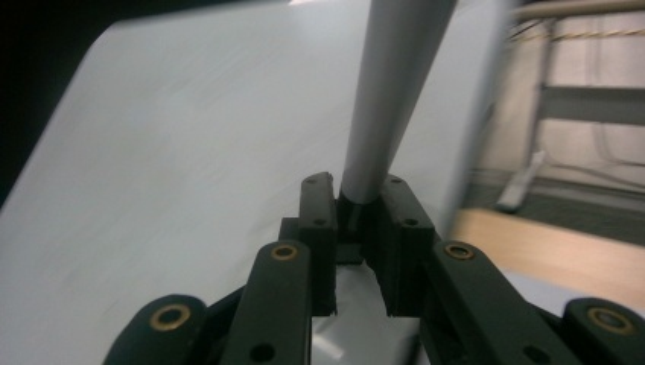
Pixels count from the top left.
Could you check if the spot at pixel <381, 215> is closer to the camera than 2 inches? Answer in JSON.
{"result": false}

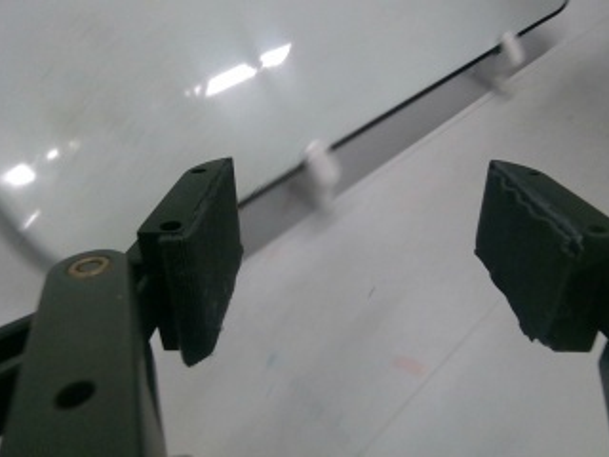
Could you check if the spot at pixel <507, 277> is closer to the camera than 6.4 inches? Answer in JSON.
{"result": true}

